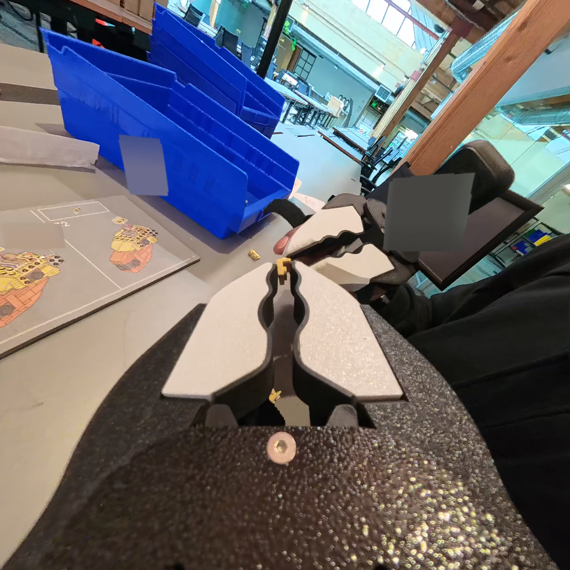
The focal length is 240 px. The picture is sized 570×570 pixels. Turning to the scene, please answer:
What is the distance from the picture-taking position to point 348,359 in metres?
0.072

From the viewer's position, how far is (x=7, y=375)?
14.3 cm

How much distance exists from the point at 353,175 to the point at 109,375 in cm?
187.3

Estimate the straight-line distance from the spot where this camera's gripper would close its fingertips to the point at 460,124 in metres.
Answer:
1.693

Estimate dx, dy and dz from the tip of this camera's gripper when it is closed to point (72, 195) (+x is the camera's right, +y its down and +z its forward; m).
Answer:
(-0.231, -0.087, 0.117)

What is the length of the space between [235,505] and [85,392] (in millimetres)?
169

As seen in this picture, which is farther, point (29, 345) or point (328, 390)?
point (29, 345)

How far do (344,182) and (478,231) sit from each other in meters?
0.786

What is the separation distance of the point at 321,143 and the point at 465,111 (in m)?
1.170

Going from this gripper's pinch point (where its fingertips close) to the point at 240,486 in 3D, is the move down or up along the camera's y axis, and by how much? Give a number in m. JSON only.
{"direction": "down", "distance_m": 0.048}

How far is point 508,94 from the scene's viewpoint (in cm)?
364.4

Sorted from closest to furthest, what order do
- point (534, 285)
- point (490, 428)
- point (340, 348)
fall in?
point (340, 348)
point (490, 428)
point (534, 285)

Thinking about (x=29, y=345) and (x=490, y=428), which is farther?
(x=490, y=428)

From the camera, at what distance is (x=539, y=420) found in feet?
0.566

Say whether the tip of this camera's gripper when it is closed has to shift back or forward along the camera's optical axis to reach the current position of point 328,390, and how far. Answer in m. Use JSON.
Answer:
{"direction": "back", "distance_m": 0.078}

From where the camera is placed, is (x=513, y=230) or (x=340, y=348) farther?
(x=513, y=230)

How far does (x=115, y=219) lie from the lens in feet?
0.861

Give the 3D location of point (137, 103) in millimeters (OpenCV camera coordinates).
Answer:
(-164, -202, 266)

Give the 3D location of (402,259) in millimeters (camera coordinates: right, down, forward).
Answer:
(100, -22, 203)

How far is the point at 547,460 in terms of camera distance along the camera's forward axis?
0.157 metres

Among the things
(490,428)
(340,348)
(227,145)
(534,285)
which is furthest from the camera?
(227,145)

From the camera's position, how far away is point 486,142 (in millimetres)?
169

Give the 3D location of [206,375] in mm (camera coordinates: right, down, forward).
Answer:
(-22, 25, 68)

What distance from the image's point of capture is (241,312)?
3.56 inches

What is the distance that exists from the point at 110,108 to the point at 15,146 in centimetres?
10.4

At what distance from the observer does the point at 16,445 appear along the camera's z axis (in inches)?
5.01

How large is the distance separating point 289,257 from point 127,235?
20.2 centimetres
